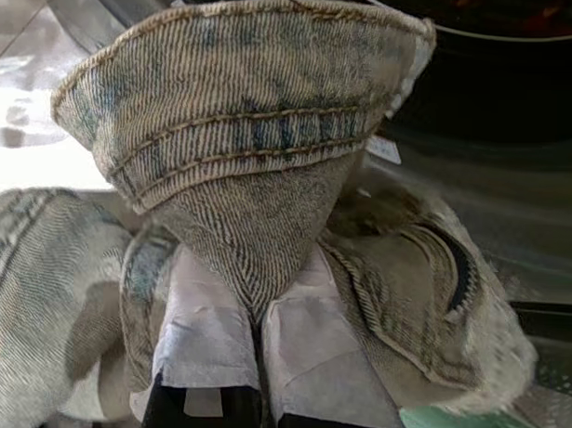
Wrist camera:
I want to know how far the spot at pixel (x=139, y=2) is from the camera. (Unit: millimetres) ~492 mm
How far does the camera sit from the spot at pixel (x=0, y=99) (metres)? ~0.803 m
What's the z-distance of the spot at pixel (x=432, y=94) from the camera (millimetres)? ~454 mm
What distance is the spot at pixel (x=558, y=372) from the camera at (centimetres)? ~57.7 cm
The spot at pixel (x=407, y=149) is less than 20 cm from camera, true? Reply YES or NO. NO
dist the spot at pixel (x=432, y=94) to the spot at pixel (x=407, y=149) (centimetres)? ~4.3 cm
